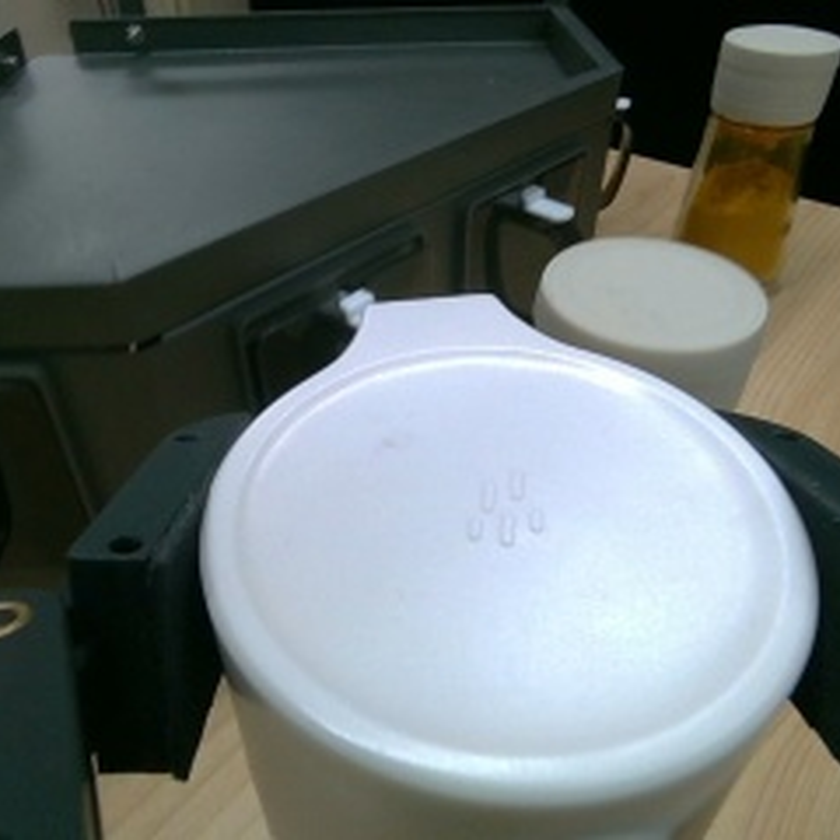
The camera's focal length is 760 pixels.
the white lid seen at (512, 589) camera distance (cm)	6.8
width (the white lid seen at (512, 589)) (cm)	5.6
